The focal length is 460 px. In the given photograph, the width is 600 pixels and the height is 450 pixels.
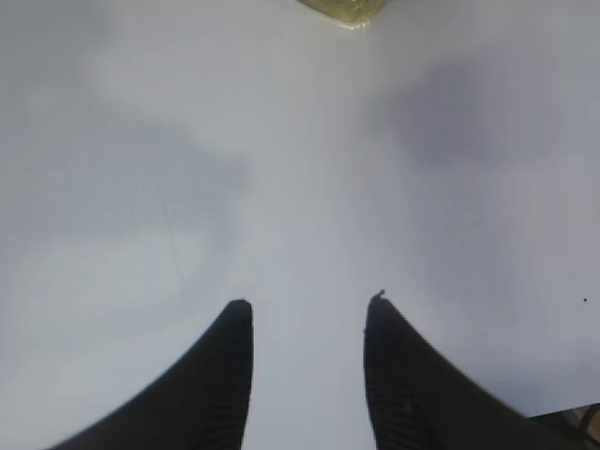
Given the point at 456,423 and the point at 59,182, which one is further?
the point at 59,182

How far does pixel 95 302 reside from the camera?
28.0cm

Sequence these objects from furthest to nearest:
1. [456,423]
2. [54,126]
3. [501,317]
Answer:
1. [501,317]
2. [54,126]
3. [456,423]

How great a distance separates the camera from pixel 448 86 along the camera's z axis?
296 mm

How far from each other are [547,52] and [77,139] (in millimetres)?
300

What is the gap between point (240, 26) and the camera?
0.937 feet

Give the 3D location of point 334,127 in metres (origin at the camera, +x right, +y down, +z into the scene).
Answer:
(0.021, -0.052, 0.291)

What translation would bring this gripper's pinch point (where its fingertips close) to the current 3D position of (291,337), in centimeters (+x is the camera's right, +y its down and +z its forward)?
(-0.8, 4.9, 16.9)

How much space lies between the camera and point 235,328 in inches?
3.94

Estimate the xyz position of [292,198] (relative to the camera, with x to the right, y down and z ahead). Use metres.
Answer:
(-0.005, -0.007, 0.288)

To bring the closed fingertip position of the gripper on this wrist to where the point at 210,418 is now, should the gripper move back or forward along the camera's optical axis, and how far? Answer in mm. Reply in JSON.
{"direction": "back", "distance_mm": 48}

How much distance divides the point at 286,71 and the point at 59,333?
0.210 m

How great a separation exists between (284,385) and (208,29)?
22.5 cm

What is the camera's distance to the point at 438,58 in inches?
11.64

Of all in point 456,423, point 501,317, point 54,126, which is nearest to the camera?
point 456,423

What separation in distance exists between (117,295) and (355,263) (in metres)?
0.147

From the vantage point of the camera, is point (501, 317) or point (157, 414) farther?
point (501, 317)

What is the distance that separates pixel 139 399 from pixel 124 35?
25.8 cm

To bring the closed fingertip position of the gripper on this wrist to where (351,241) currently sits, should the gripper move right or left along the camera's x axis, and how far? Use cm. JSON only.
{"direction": "right", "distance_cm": 3.0}

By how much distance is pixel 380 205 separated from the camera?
29.3 cm

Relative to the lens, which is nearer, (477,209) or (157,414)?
(157,414)

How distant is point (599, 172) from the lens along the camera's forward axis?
305 millimetres

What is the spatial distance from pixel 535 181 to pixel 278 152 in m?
0.167

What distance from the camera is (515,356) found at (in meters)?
0.302

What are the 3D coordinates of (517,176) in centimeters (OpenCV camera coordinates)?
(14.1, -2.1, 30.0)

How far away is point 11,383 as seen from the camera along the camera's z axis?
0.908ft

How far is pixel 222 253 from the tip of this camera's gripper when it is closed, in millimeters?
173
